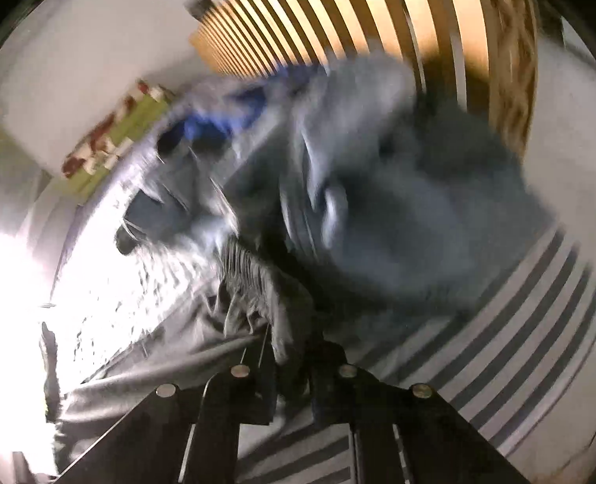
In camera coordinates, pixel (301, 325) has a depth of 107 mm.
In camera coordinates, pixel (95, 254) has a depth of 513 mm.
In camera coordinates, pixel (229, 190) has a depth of 155 mm.
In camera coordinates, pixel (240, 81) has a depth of 608 mm.
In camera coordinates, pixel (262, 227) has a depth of 163 mm.
